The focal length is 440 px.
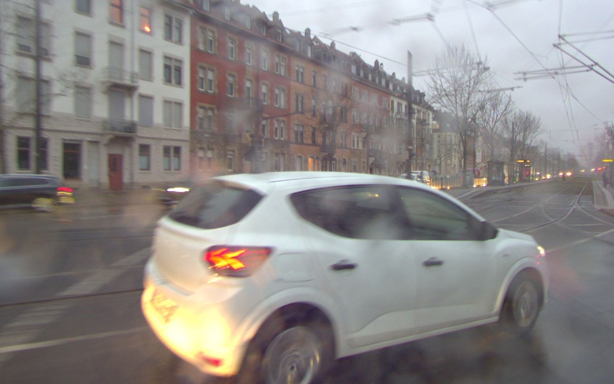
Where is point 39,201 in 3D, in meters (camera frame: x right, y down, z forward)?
(-10.39, 0.35, 16.82)

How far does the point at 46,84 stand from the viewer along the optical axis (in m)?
27.8

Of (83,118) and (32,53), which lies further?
(83,118)

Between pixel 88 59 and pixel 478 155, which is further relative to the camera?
pixel 478 155

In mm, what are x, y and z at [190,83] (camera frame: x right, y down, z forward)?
(-10277, -9167, 38069)

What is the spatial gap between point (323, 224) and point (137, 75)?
34.2 m

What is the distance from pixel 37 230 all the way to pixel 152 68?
88.2ft

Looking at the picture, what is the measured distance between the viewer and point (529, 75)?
20471mm

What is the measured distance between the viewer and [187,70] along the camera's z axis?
124 feet

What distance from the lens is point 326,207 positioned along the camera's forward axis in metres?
3.18

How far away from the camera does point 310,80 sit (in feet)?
181

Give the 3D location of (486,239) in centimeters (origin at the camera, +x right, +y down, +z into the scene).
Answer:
(162, 41, 407)

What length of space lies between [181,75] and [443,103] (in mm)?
21938

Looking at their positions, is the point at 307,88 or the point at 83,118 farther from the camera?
the point at 307,88

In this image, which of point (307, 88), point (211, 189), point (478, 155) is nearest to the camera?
point (211, 189)

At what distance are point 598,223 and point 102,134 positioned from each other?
2972 centimetres

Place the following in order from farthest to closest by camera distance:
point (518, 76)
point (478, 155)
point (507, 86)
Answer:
point (478, 155) → point (507, 86) → point (518, 76)

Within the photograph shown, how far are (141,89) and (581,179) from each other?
97.1 feet

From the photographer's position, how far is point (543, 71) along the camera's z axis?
20.0 meters

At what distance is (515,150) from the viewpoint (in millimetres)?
66809

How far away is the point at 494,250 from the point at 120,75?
33.5 meters

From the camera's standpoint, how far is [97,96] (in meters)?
30.7

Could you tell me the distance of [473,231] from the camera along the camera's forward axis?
3998mm
